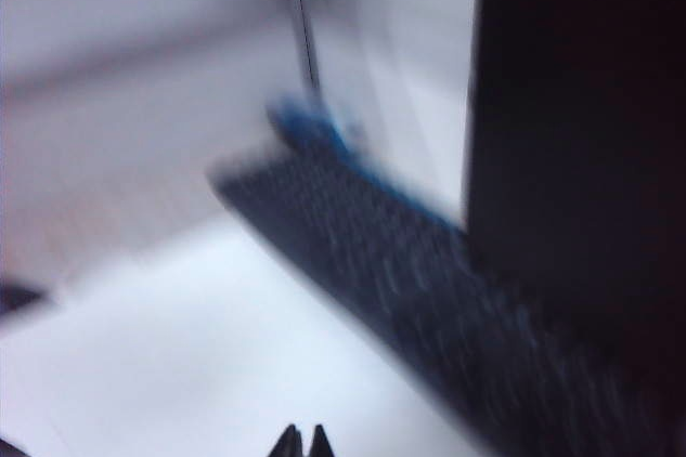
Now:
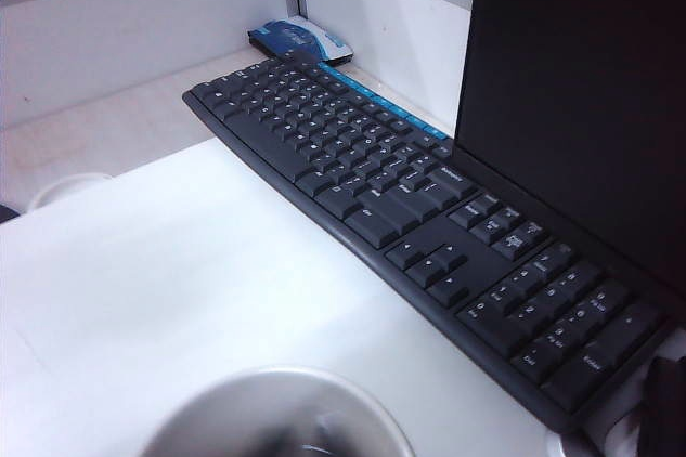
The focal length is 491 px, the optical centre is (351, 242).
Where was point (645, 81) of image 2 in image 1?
[640, 205]
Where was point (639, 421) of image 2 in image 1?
out of view
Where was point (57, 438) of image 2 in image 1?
out of view
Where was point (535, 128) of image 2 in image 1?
[544, 236]
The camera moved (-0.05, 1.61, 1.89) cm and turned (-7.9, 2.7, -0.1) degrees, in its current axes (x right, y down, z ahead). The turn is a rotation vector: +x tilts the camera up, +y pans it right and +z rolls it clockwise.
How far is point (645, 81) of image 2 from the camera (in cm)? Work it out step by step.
Same point in image 1: (640, 205)
Lens distortion: small
Without the rotation = (640, 205) rotated by (7.9, -2.7, 0.1) degrees = (615, 138)
Disparity in y = 138 − 81 = 57 px
Pixels from centre = 138 − 242 = -104 px
Depth = (focal length × move down − pixels from centre × move ahead) ÷ disparity = (491 × 1.61 − (-104) × 1.89) ÷ 57 = (790.51 − (-196.56)) ÷ 57 = 987.07 ÷ 57 = 17.3 cm
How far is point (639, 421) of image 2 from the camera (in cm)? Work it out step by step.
Same point in image 1: out of view, so can't triangulate
Depth by eye ≈ 24.5 cm
